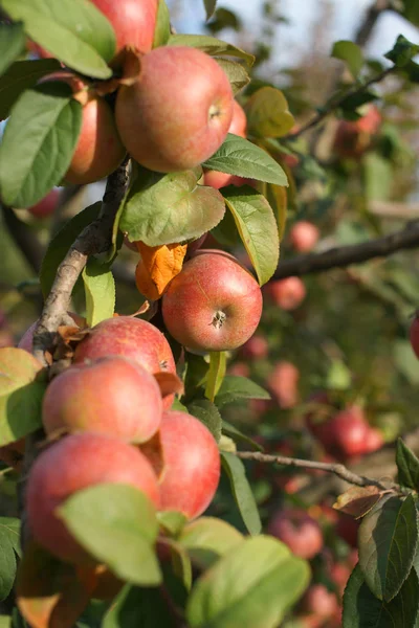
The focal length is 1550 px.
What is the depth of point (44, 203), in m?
1.985
